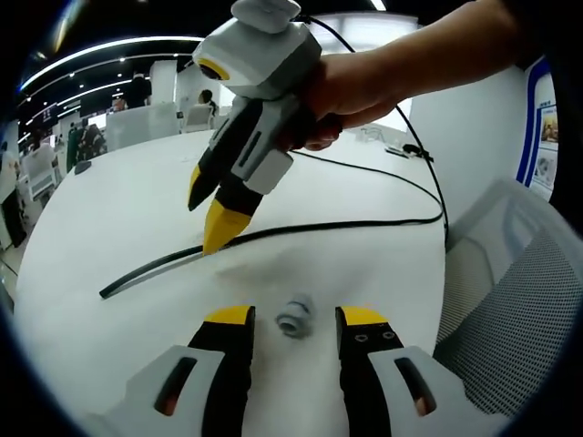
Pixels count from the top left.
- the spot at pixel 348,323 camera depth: 0.09 meters
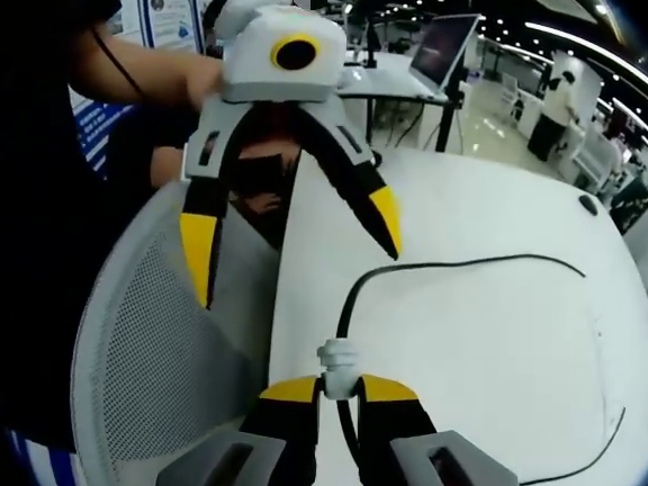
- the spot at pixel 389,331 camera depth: 0.26 meters
